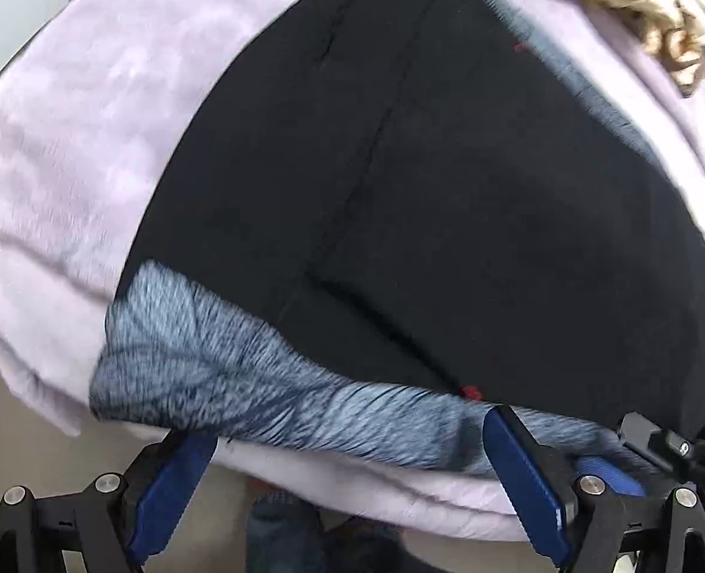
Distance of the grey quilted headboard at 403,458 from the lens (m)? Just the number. No grey quilted headboard visible.
Give a pixel on a lilac blanket, and its distance along the optical axis in m. 65,150, 0.123 meters
